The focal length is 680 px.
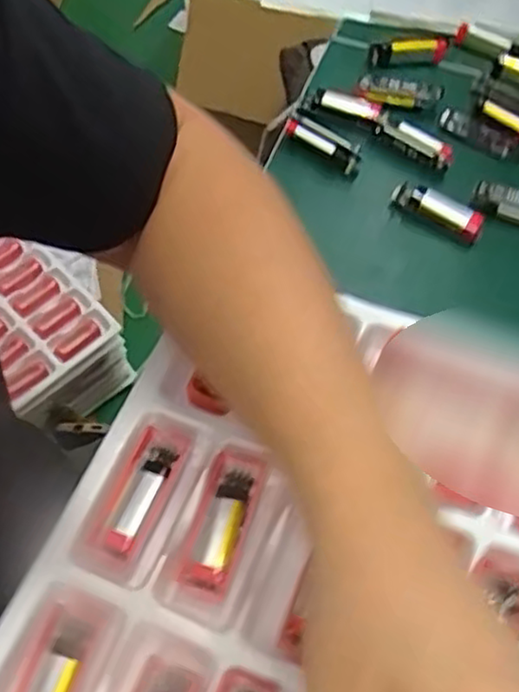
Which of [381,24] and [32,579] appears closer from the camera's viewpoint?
[32,579]

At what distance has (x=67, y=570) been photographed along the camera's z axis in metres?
0.33

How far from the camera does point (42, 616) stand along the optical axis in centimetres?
31.7

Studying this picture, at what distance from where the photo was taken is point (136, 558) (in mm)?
342

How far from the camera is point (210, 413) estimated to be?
1.290 ft

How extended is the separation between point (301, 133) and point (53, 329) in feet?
2.13

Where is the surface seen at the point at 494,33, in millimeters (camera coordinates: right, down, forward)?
(200, -266, 678)

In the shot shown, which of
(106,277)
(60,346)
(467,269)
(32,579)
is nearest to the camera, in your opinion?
(32,579)

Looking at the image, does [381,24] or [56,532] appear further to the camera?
[381,24]

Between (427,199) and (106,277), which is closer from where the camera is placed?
(427,199)

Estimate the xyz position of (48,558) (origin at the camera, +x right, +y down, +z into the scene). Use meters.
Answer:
(-0.110, 0.111, 0.334)

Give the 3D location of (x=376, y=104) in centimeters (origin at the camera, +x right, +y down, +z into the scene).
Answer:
(9.2, -19.3, 61.4)

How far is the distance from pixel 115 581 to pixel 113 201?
0.19 meters

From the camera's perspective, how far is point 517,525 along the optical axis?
367 millimetres

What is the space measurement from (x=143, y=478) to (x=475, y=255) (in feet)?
1.04

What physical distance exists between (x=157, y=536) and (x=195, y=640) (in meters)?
0.06

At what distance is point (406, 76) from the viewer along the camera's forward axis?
25.82 inches

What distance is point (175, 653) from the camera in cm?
31.4

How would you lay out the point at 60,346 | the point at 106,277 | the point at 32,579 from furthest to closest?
the point at 106,277, the point at 60,346, the point at 32,579

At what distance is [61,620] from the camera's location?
0.32m

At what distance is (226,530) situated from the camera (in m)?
0.36

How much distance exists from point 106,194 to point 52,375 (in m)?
0.78
